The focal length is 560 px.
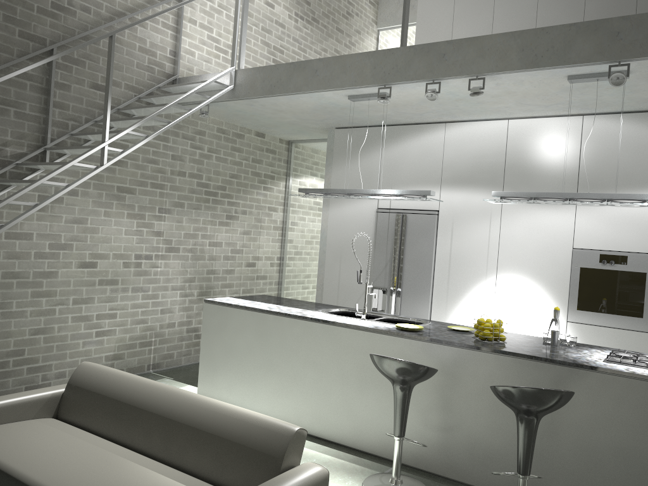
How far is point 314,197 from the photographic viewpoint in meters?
5.56

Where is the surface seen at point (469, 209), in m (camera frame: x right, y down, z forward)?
(1.53, -0.36, 5.90)

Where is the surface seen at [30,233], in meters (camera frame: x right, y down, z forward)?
(-2.64, -0.08, 5.04)

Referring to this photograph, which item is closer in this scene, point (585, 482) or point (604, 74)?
point (585, 482)

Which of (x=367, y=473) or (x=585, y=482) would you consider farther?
(x=367, y=473)

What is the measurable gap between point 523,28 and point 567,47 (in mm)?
4187

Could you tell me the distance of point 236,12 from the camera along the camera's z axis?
575 cm

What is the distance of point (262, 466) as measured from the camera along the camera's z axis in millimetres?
2706

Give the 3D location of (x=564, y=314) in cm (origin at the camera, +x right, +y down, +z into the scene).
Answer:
(229, 68, 535)

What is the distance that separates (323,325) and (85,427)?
75.4 inches

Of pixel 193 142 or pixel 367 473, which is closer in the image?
pixel 367 473

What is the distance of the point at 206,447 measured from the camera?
2.91 meters

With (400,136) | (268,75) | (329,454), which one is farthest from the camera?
(400,136)

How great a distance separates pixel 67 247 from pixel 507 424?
4171 mm

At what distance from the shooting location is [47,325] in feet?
17.2

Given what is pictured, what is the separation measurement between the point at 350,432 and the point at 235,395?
4.00ft

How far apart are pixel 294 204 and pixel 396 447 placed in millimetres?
4754

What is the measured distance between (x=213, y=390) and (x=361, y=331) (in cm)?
172

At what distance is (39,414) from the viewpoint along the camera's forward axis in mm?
3523

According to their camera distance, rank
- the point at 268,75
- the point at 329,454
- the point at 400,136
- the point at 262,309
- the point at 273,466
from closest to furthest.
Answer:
the point at 273,466
the point at 329,454
the point at 262,309
the point at 268,75
the point at 400,136

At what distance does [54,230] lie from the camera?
5223 mm

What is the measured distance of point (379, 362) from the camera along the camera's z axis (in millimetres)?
3599

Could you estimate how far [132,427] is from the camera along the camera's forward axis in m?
3.22
